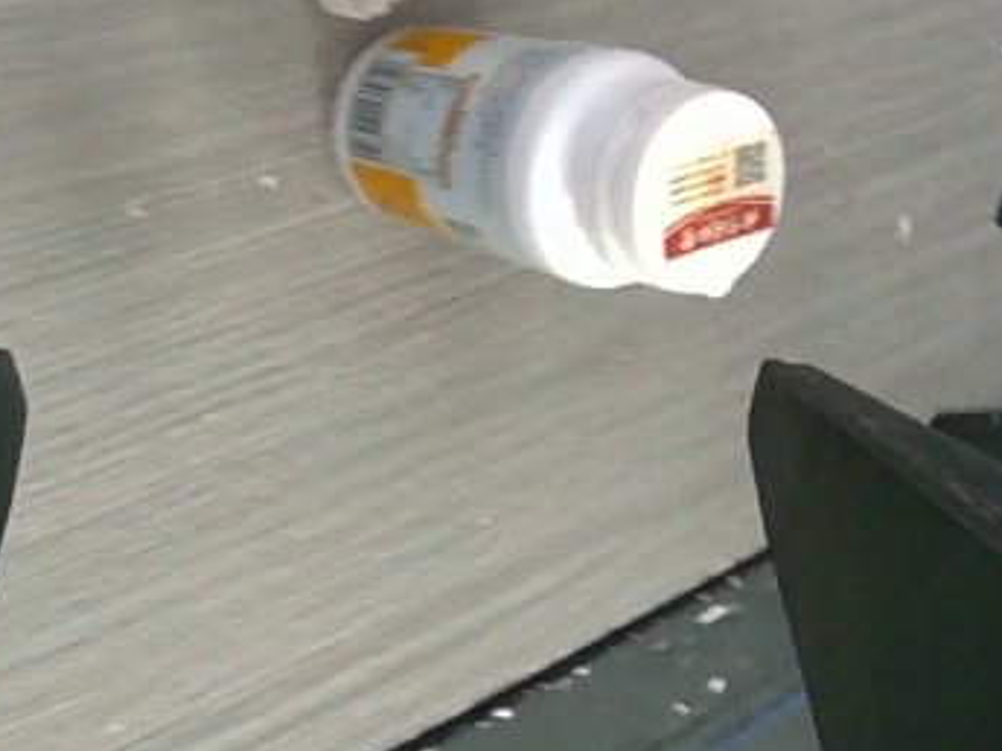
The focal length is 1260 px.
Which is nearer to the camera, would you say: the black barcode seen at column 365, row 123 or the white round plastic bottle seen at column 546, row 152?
the white round plastic bottle
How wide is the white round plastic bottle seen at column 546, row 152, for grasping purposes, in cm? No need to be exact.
5 cm
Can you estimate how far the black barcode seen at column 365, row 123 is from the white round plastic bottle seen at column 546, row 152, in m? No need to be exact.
0.07 m
